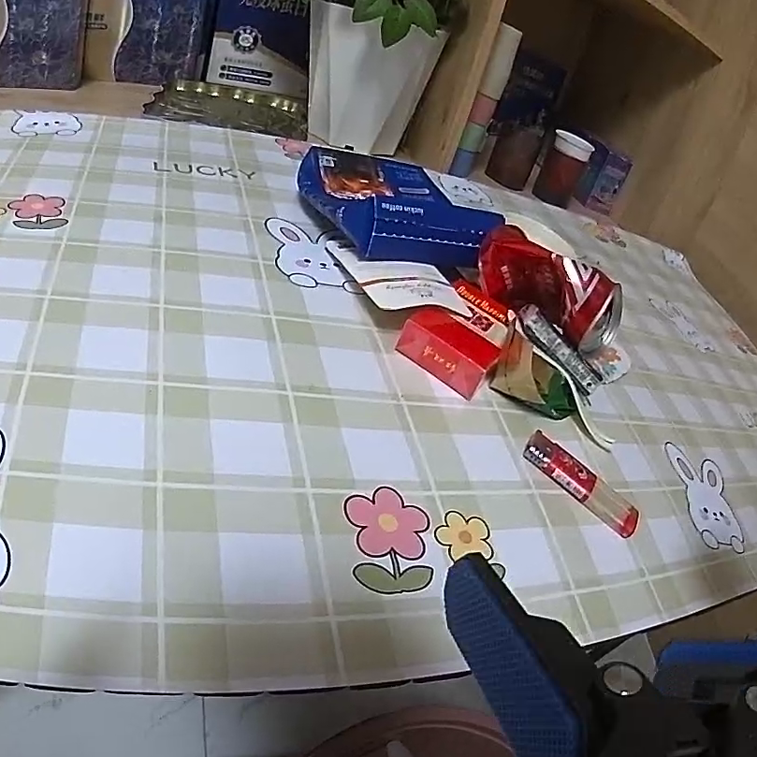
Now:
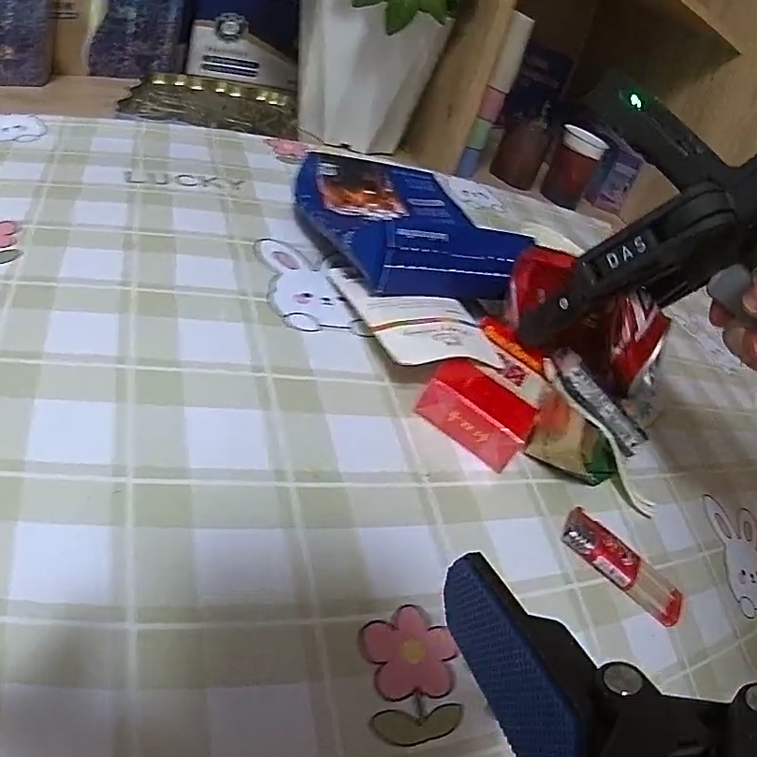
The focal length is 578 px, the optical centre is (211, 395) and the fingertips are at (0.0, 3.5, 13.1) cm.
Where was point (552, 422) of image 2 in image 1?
[510, 356]
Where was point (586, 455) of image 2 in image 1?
[542, 385]
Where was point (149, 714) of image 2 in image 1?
[171, 550]
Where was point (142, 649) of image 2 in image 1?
[167, 502]
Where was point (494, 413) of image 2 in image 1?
[461, 348]
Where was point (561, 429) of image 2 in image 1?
[516, 359]
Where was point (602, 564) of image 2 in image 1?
[559, 477]
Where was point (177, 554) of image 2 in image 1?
[197, 436]
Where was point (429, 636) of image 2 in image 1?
[402, 512]
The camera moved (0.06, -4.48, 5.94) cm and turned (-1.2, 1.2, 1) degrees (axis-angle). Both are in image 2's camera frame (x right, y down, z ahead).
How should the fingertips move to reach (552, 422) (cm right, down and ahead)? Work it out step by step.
Same point in image 1: (510, 356)
Lens distortion: too large to triangulate
Depth by eye ≈ 24.8 cm
Right of the camera ≈ 16.8 cm
Down from the camera ≈ 1.3 cm
From the fingertips = (right, down, depth) − fingertips = (16.8, 1.3, 24.8) − (0.0, 3.5, 13.1) = (16.8, -2.2, 11.7) cm
Between the fingers? no
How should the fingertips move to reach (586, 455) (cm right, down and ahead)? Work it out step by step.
Same point in image 1: (542, 385)
Lens distortion: too large to triangulate
Depth by eye ≈ 24.5 cm
Right of the camera ≈ 18.9 cm
Down from the camera ≈ 3.0 cm
From the fingertips = (right, down, depth) − fingertips = (18.9, 3.0, 24.5) − (0.0, 3.5, 13.1) = (18.9, -0.5, 11.4) cm
Between the fingers? no
